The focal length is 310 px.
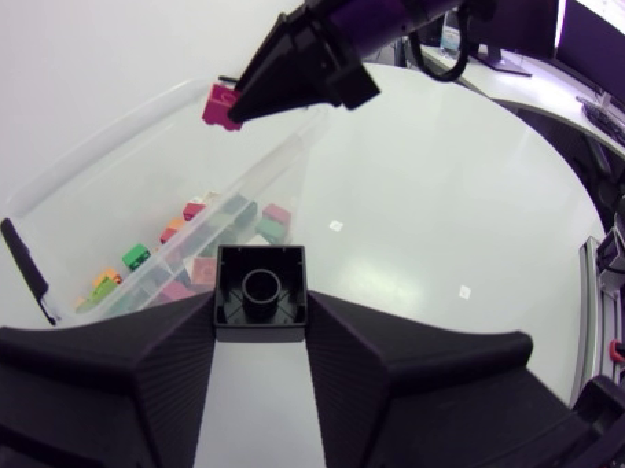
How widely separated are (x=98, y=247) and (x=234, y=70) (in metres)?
0.640

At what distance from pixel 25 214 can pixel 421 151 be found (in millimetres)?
605

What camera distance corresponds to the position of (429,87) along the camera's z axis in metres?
0.780

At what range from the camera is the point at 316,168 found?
0.498 meters

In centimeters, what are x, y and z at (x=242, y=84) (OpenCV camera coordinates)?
(-5.3, -11.9, 22.3)

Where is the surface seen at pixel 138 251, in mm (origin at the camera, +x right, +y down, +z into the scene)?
(-204, 24, 326)

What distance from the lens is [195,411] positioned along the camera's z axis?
0.240ft

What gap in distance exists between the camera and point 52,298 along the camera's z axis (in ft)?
0.421

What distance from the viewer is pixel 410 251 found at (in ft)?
1.309

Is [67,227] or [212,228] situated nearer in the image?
[212,228]

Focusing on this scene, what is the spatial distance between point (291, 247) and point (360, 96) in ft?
0.267

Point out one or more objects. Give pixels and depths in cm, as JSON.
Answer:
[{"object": "black brick", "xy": [261, 286], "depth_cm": 10.9}, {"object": "container", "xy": [110, 135], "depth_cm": 25.3}, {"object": "pink brick", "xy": [220, 104], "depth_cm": 20.3}]

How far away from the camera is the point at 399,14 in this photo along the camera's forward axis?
0.494 ft

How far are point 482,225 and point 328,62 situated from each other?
39.5 centimetres

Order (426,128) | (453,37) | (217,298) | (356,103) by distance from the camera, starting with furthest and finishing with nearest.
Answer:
(453,37) > (426,128) > (356,103) > (217,298)

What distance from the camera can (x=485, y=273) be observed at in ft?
1.253

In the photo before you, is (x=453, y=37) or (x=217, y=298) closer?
(x=217, y=298)

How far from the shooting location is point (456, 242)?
41.4 centimetres
